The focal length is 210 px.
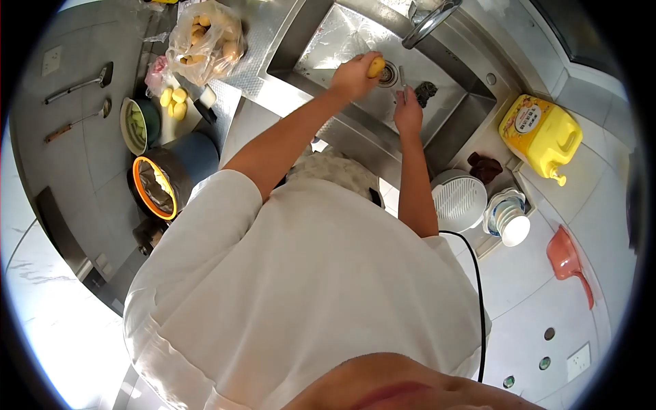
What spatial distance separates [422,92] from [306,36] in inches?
17.75

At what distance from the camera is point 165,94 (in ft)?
1.857

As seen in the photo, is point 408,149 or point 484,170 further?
point 484,170

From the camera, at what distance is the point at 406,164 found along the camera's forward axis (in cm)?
47.6

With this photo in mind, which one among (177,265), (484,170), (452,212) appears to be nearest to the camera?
(177,265)

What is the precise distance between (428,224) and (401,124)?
0.249m

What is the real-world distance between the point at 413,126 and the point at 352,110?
308mm

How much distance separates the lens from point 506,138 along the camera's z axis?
0.415 m

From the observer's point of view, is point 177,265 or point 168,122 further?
point 168,122

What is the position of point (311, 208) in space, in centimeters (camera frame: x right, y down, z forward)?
(-1.4, 1.2, 33.2)

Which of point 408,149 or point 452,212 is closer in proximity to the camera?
point 408,149

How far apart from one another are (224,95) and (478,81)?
816mm

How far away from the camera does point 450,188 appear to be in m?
0.601

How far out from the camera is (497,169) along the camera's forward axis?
499 millimetres

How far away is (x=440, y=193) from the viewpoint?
61.7cm

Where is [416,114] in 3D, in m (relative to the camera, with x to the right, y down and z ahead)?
(0.235, -0.211, 0.447)

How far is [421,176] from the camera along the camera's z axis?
456 mm

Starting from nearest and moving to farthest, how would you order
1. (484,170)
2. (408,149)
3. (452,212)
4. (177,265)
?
(177,265) → (408,149) → (484,170) → (452,212)

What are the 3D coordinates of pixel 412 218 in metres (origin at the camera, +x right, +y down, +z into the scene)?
(0.211, 0.040, 0.448)

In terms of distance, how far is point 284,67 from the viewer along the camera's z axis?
605 mm

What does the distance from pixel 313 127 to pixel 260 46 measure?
0.376 metres

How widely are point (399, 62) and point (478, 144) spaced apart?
395 mm

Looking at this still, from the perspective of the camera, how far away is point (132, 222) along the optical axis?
87.2 cm
